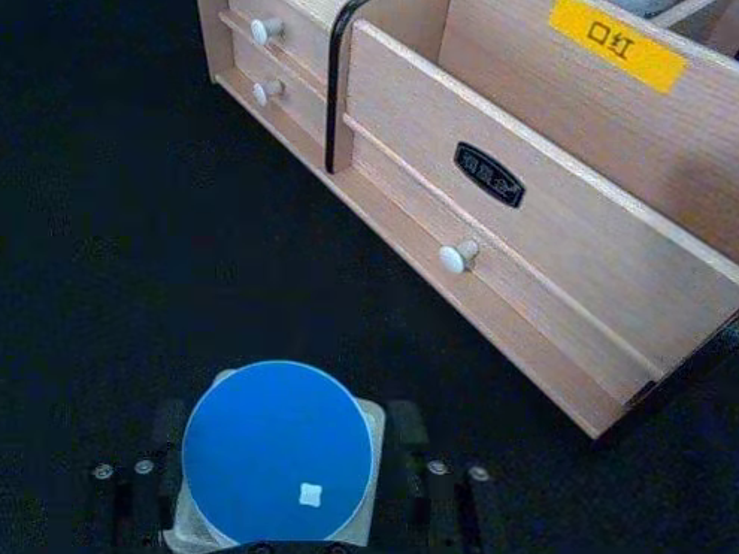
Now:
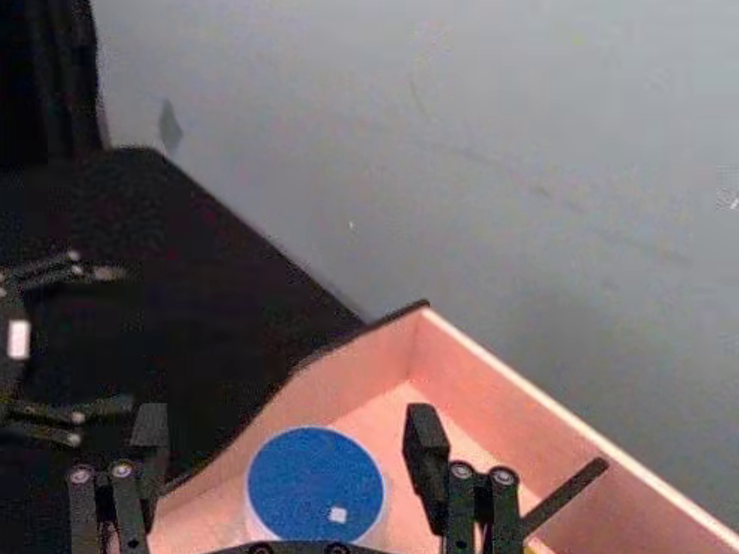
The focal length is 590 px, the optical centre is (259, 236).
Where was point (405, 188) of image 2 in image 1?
out of view
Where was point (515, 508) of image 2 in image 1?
on the gripper
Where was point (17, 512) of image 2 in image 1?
[94, 31]
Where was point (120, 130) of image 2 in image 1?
out of view
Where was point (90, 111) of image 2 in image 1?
out of view
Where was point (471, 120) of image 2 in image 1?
out of view
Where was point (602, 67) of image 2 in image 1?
out of view
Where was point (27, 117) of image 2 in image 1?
out of view
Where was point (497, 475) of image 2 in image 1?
on the gripper
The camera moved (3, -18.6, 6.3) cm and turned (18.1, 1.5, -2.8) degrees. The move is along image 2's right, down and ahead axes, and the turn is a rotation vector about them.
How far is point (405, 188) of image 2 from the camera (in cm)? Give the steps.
In image 1: out of view, so can't triangulate
Depth ≈ 42.7 cm
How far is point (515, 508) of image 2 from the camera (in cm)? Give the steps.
In image 1: it moves with the camera, so can't triangulate
Depth ≈ 12.6 cm
